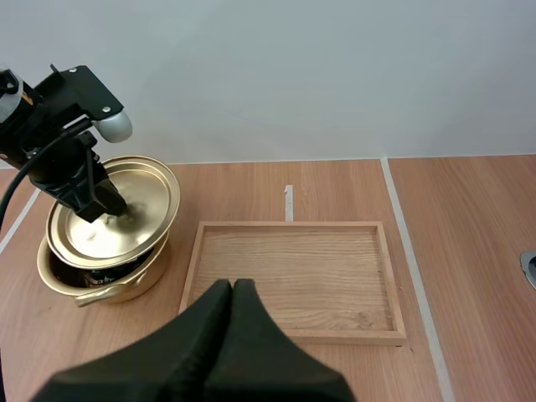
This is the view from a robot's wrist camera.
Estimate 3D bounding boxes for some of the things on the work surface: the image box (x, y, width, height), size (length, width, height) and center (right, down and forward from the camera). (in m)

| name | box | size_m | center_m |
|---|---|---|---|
| wooden tray | [179, 222, 226, 123] | [0.258, 0.161, 0.024] | [0.026, 0.099, 0.419] |

